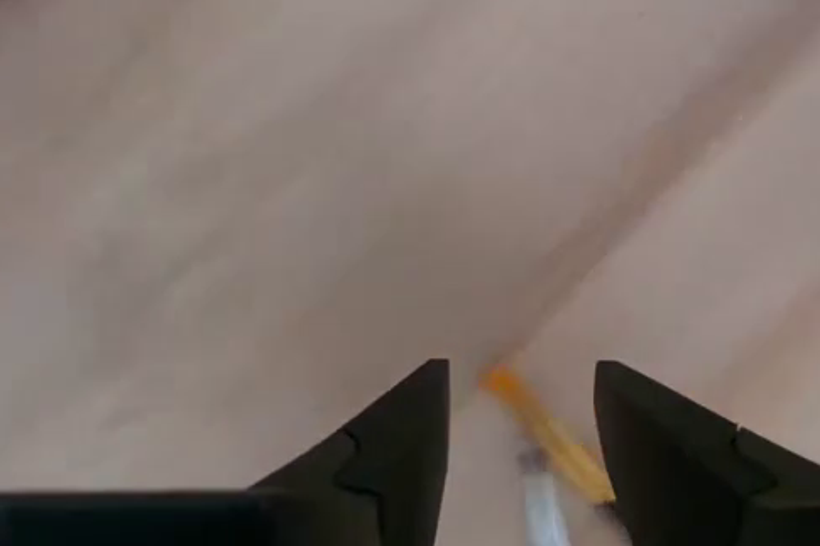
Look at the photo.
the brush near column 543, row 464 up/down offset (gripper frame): Down 3 centimetres.
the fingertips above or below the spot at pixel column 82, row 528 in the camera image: Above.
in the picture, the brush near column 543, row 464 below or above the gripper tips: Below.
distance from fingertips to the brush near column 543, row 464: 4 centimetres.
